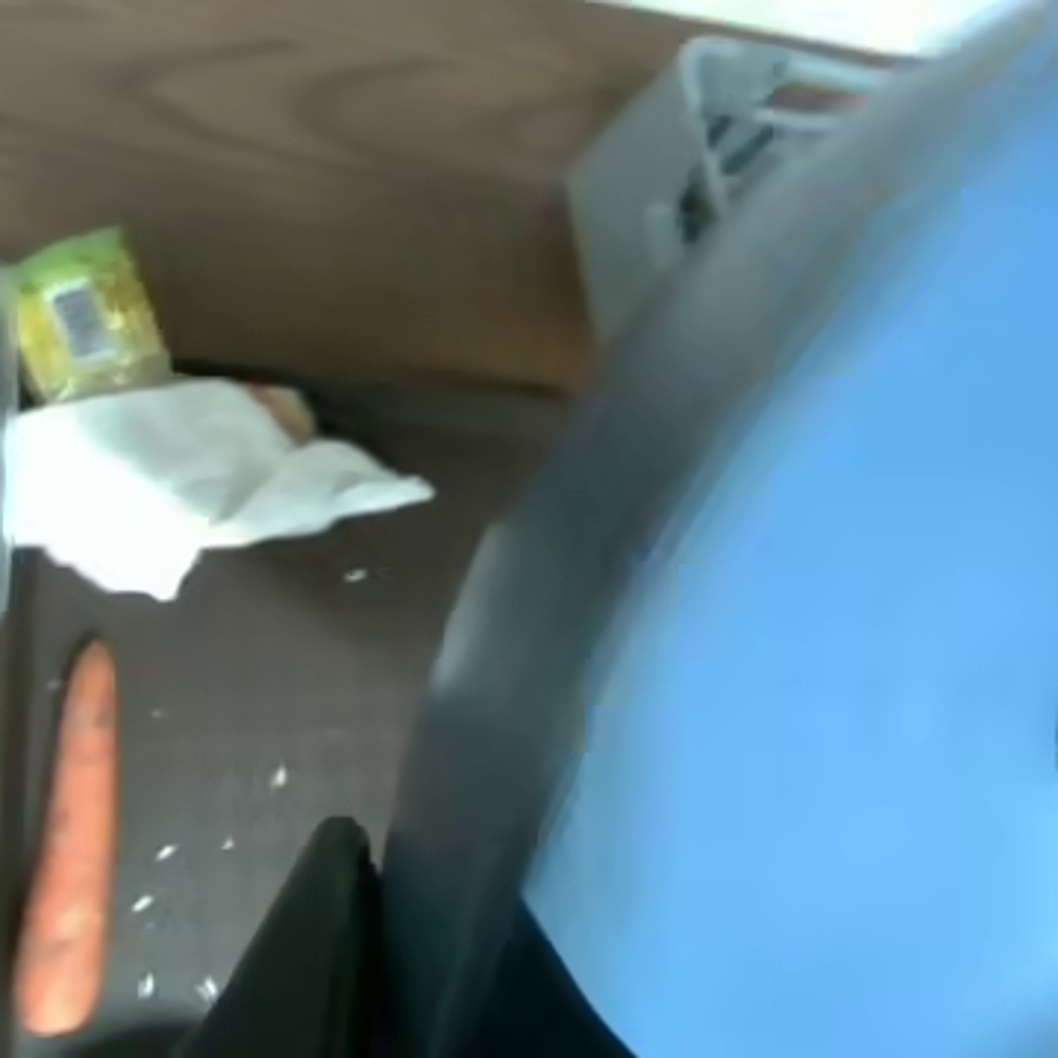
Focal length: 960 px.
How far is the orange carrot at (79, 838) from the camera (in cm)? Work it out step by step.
Physical span ≈ 2.5 cm
Edges: (43, 833), (116, 844)
Apparent span = √((116 - 43)² + (844 - 833)²) = 74 px
Depth = focal length · physical span / apparent span = 960 · 2.5 / 74 = 32.4 cm
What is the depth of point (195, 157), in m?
0.455
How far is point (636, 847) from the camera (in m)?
0.125
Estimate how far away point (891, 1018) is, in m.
0.143
